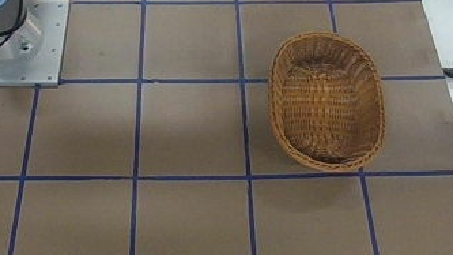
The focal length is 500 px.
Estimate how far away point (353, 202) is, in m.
1.034
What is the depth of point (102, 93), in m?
1.168
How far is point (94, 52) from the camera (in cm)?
122.6
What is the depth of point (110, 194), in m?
1.048
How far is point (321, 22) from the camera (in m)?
1.264
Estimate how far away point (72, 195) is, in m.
1.048
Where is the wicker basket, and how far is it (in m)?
(327, 97), 1.136 m
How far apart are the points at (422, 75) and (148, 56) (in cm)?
65.0
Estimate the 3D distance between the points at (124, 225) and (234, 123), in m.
0.328
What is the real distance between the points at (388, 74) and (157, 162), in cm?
58.4
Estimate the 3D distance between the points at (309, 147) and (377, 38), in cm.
36.4
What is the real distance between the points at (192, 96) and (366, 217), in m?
0.454
